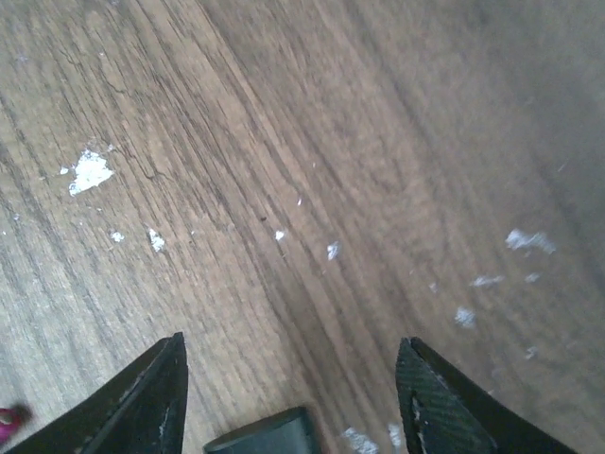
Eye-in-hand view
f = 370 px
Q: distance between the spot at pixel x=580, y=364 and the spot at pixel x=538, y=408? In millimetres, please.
Approximately 27 mm.
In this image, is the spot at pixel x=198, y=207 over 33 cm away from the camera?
no
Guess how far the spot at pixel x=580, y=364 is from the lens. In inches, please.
About 6.1 in from the camera.
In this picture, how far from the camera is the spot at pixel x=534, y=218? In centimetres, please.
I'd estimate 16.8 cm.
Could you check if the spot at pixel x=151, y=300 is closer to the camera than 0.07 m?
no
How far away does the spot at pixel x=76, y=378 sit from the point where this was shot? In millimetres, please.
About 144 mm.
